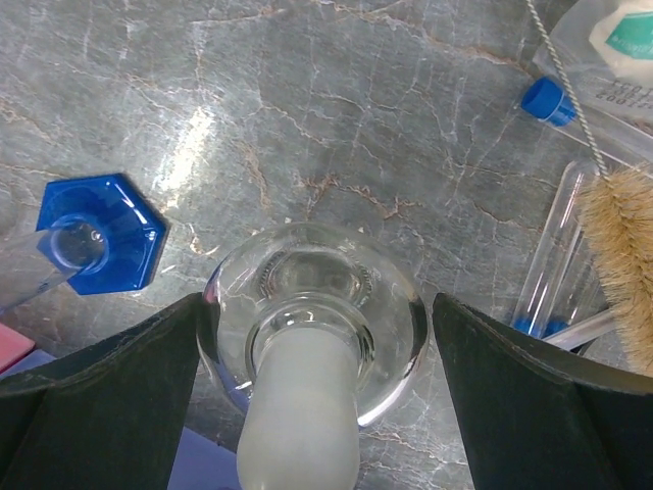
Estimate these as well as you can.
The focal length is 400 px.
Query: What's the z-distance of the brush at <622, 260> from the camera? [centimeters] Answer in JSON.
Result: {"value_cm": 14}
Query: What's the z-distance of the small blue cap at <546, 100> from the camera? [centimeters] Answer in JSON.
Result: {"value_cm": 14}
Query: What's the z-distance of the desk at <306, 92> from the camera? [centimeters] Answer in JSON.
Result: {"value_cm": 16}
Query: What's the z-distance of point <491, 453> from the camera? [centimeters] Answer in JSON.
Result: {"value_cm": 10}
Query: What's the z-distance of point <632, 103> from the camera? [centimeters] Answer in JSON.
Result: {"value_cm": 14}
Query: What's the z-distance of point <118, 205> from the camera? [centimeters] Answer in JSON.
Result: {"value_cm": 16}
